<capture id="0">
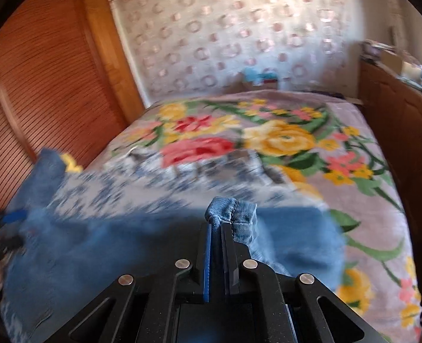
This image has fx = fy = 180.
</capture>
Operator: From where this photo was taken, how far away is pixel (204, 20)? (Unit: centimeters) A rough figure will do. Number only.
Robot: 131
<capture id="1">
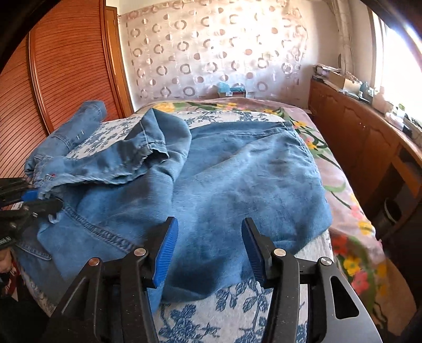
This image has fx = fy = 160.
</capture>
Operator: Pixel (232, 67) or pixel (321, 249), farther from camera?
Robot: pixel (232, 67)
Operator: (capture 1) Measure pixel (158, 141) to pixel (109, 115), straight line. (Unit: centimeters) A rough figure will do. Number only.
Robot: 118
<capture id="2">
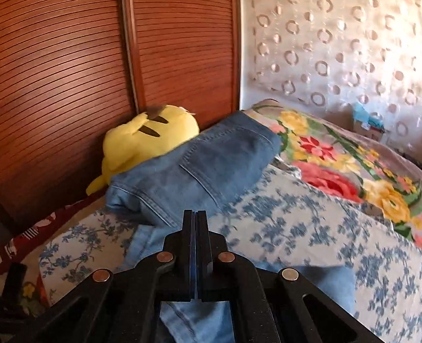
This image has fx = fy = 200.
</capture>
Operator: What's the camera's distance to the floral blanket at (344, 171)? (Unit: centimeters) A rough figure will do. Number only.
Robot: 79
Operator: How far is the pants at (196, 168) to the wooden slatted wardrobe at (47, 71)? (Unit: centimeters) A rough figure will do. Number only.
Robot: 55
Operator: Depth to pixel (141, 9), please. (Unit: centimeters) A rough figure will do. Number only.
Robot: 56
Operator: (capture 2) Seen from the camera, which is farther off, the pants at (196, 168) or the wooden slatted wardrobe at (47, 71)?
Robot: wooden slatted wardrobe
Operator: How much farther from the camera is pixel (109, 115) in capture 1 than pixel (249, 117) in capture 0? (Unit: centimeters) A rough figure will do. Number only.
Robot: 21
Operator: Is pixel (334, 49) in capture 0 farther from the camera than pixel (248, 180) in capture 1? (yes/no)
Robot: Yes
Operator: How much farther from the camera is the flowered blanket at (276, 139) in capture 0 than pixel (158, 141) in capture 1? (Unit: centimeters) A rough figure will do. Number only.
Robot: 46
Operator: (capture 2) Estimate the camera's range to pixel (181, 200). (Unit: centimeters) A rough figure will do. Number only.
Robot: 29
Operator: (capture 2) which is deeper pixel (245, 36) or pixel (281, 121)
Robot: pixel (245, 36)
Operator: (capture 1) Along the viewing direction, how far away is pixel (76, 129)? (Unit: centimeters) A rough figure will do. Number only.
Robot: 33
